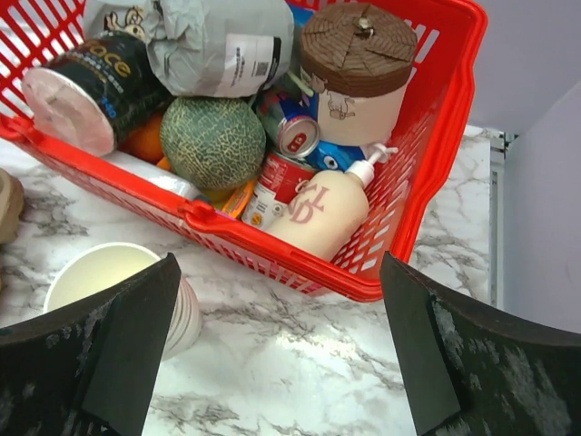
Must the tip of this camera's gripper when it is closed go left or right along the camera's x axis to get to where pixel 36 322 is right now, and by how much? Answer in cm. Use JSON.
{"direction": "left", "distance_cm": 5.5}

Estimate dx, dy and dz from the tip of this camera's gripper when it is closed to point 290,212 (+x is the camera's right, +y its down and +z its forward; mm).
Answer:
(3, -28, 245)

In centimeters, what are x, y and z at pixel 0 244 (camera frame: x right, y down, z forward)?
(-39.0, 3.3, 47.0)

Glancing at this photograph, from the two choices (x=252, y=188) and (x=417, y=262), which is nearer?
(x=252, y=188)

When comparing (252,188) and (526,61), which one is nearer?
(252,188)

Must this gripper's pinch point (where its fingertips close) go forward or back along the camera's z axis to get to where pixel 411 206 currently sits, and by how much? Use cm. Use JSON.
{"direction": "forward", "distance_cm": 11.4}

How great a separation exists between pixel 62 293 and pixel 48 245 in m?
0.270

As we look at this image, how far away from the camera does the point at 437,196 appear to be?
542 mm

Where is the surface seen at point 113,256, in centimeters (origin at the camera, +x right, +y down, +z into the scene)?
(-13.7, 2.8, 27.0)

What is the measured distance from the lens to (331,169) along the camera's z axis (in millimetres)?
441

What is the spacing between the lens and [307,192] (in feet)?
1.287

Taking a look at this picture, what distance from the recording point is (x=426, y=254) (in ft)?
1.659

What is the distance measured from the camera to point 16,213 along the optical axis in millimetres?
438

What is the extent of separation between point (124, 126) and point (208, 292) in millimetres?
226

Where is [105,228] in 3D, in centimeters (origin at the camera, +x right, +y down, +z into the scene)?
(-25.8, 1.2, 48.8)

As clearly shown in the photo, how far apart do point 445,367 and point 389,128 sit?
1.197ft

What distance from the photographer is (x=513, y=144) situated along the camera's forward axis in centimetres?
59.8

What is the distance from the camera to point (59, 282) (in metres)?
0.256

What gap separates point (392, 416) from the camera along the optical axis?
426 mm

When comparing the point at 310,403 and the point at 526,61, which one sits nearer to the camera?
the point at 310,403

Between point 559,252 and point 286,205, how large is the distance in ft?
1.124

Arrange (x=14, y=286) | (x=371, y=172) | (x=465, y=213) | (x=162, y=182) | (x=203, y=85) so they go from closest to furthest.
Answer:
(x=203, y=85)
(x=162, y=182)
(x=371, y=172)
(x=14, y=286)
(x=465, y=213)

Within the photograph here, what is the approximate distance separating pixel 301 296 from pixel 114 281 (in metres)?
0.256

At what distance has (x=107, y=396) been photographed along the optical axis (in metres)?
0.092

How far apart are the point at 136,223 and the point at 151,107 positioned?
177 mm

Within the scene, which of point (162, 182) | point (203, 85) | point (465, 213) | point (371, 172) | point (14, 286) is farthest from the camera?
point (465, 213)

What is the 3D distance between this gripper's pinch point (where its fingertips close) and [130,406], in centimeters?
7.1
